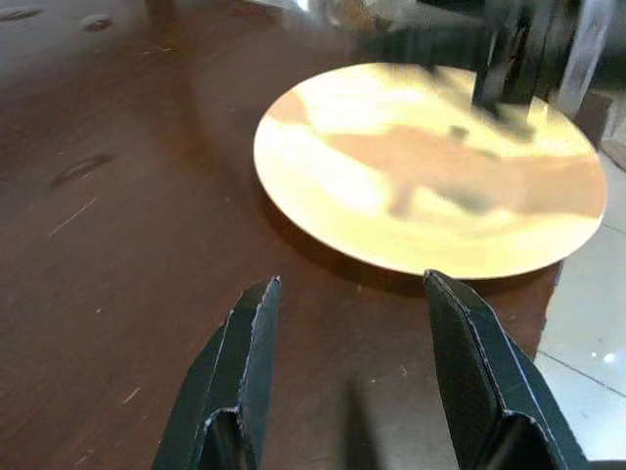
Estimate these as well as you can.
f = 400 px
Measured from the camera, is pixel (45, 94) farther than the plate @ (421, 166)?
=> yes
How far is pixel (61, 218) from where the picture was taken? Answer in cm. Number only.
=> 24.5
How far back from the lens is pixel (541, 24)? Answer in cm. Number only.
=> 16.3
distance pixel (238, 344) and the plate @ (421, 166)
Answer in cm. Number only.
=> 21.0
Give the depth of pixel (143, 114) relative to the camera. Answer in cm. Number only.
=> 32.6
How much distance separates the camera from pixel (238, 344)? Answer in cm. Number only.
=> 7.9
